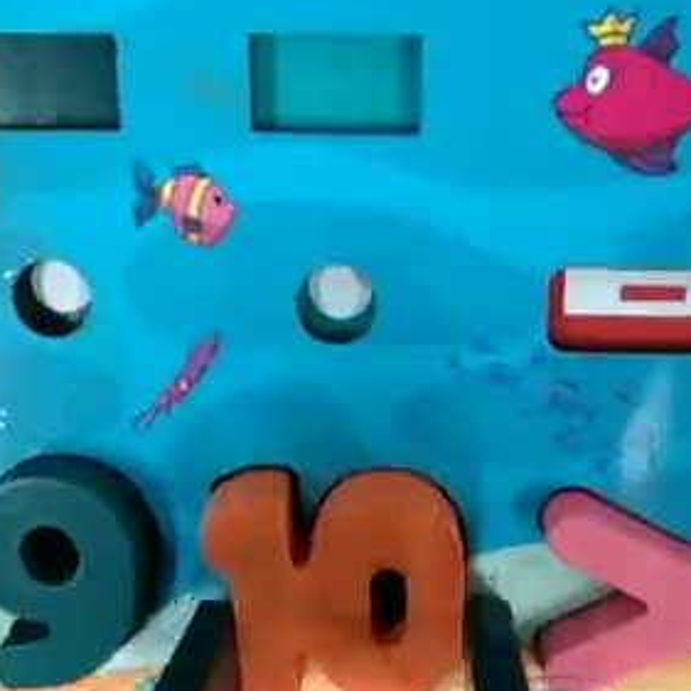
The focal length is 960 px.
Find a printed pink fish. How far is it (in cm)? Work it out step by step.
Location: (190, 195)
Opposite edges: (135, 200), (233, 208)
Size in the image = √((233 - 135)² + (208 - 200)²) = 98 px
True size ≈ 1.5 cm
Distance = focal length · true size / size in the image = 960 · 1.5 / 98 = 14.7 cm
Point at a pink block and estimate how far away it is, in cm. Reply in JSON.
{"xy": [675, 598], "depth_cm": 15.0}
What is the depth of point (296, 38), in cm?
14.0
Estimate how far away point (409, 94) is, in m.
0.14
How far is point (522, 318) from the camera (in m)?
0.15
